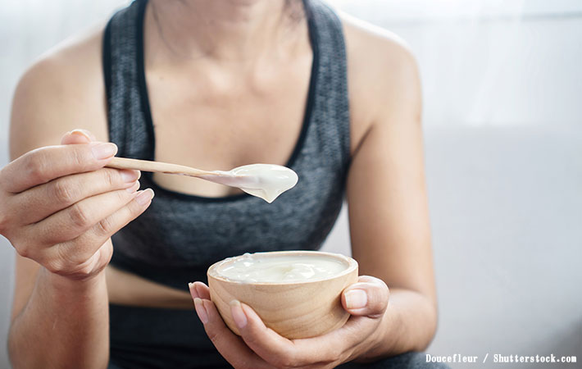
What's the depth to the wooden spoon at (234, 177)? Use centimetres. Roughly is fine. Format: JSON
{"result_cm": 56}
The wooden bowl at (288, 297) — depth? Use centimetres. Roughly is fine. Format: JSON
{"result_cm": 50}
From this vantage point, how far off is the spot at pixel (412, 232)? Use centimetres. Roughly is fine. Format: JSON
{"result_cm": 70}
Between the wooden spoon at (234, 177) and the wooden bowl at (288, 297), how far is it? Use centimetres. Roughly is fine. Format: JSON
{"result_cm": 10}
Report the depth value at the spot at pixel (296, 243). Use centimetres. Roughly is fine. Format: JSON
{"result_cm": 75}
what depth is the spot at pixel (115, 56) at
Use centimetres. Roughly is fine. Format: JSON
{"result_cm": 71}
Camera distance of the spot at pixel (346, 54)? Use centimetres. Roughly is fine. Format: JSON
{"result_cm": 76}
